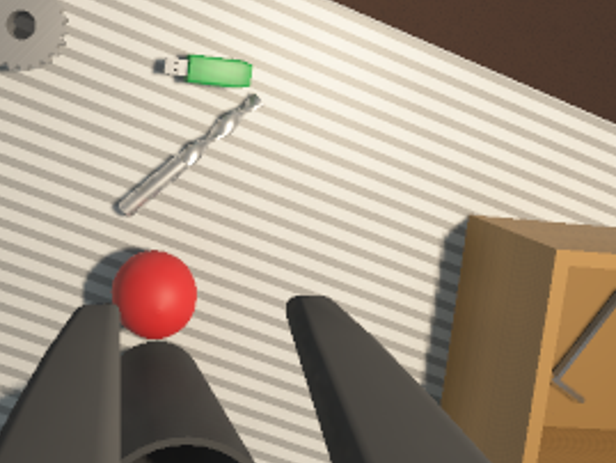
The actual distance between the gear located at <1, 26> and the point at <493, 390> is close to 30.3cm.
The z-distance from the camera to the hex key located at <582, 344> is 40.7cm.
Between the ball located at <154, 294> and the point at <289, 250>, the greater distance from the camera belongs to the point at <289, 250>.
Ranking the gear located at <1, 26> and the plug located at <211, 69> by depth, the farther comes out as the plug.
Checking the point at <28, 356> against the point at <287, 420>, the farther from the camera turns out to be the point at <287, 420>.
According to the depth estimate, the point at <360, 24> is 32.1cm from the camera.
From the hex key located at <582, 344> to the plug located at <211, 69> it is 26.5cm.
